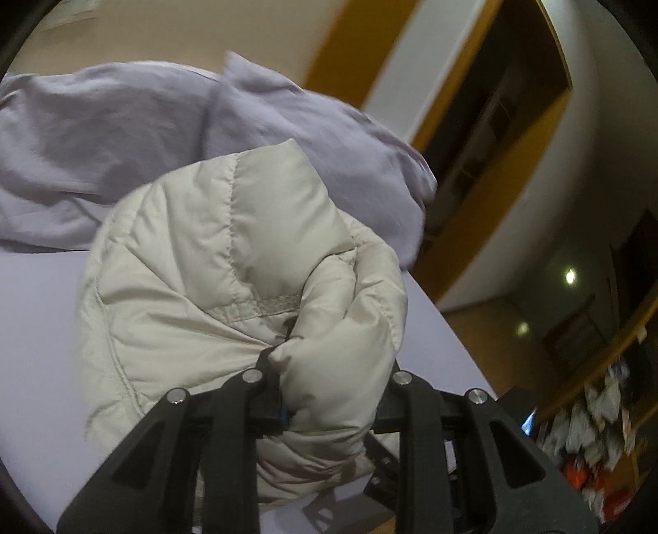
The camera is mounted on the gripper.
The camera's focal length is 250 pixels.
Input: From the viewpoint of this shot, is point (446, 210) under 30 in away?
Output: No.
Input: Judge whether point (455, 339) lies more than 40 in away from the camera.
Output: No.
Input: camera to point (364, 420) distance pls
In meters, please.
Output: The camera is 0.071 m from point (364, 420).
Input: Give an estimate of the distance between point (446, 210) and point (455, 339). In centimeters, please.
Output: Looks like 119.5 cm.
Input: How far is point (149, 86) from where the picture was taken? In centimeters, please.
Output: 23.1 cm.
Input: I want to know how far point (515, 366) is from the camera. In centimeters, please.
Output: 192.6 cm, roughly.
